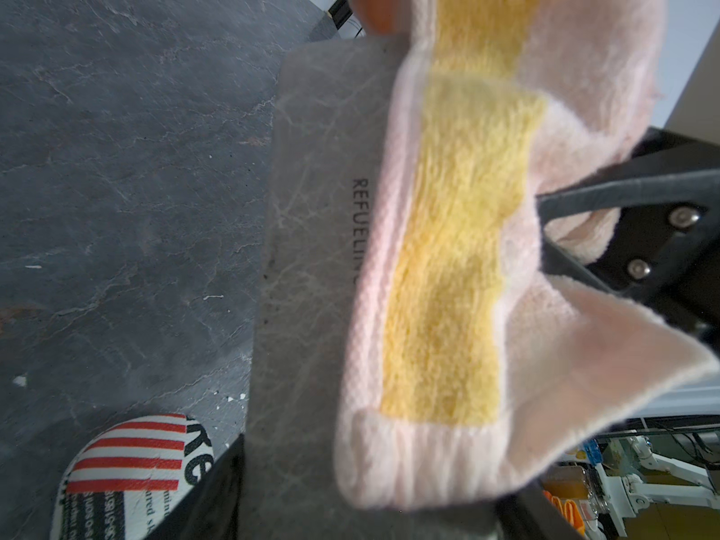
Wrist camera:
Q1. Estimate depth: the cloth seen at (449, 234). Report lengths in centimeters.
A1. 6.1 centimeters

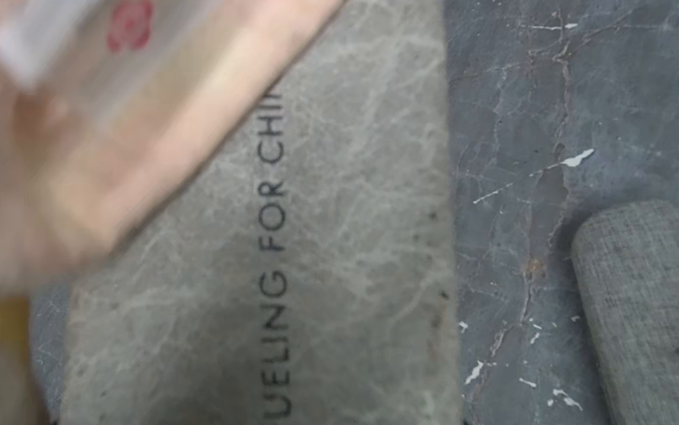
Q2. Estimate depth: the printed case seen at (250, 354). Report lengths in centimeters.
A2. 7.6 centimeters

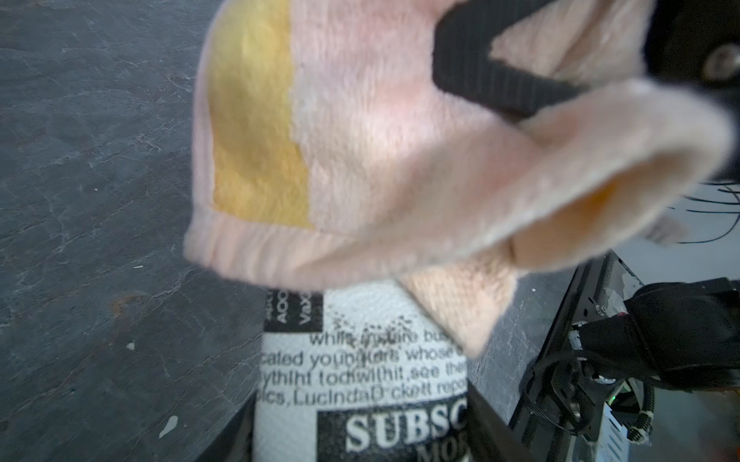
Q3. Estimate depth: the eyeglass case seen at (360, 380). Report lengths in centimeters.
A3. 6.6 centimeters

